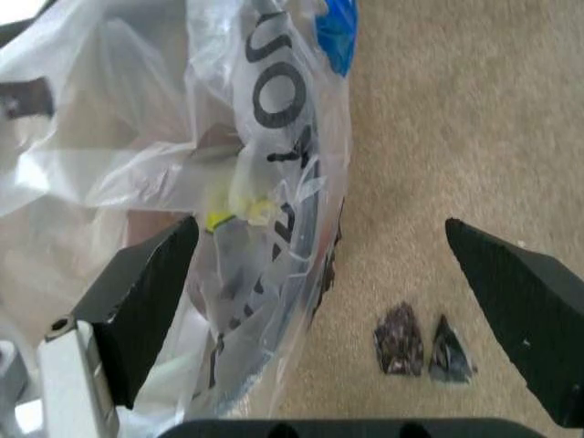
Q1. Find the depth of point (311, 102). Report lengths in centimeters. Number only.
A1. 15.3

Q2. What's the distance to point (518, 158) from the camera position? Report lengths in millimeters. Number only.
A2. 363

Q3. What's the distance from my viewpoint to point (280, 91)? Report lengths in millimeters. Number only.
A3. 155

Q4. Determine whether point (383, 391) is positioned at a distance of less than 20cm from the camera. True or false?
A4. false

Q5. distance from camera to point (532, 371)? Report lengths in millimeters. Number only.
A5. 81

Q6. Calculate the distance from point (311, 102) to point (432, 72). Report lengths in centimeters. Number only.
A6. 32.0

